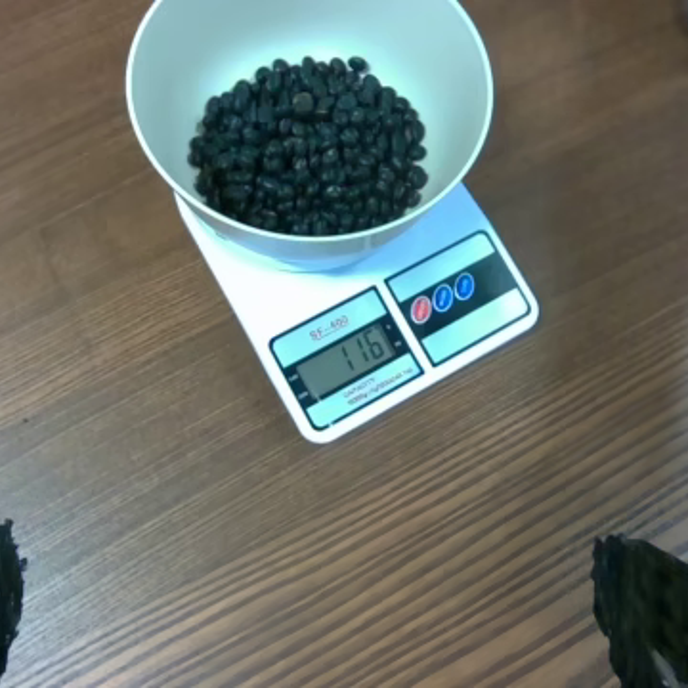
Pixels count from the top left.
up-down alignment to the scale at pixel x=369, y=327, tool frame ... down 6.7 cm
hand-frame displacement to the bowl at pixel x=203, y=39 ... left 6.2 cm, up 7.4 cm, forward 28.5 cm
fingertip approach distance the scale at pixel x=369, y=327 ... 23.5 cm
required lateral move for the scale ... right
